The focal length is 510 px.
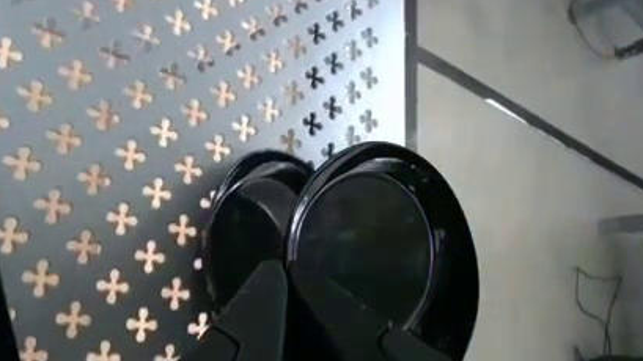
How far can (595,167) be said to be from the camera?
2.615m

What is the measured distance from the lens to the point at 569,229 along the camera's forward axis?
2331mm

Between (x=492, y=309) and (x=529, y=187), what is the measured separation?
58.3 cm

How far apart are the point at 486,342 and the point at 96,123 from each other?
6.155ft

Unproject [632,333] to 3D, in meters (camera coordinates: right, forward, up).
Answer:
(1.395, 2.501, -0.699)

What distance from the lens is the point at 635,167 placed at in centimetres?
292.0

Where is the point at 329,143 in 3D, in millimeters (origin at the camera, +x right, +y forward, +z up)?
(2, 166, 12)

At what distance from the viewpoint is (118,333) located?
0.359 ft

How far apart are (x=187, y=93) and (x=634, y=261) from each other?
2.987 m

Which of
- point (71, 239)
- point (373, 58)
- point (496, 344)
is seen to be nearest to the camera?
point (71, 239)

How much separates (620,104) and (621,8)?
1.617 feet

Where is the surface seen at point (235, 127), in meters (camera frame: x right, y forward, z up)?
(-0.025, 0.142, 0.015)

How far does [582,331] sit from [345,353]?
2470 mm

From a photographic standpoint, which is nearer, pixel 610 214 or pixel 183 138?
pixel 183 138

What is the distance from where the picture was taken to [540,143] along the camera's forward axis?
7.599ft

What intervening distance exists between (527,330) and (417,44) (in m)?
1.115

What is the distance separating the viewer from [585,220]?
243.6 centimetres

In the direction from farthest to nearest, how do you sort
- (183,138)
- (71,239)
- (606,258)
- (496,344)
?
1. (606,258)
2. (496,344)
3. (183,138)
4. (71,239)

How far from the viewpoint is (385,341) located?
0.073m

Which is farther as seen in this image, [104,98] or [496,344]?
[496,344]

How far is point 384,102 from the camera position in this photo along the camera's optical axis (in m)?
0.186

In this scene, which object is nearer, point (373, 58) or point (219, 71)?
point (219, 71)

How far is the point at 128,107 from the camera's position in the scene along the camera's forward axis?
122mm
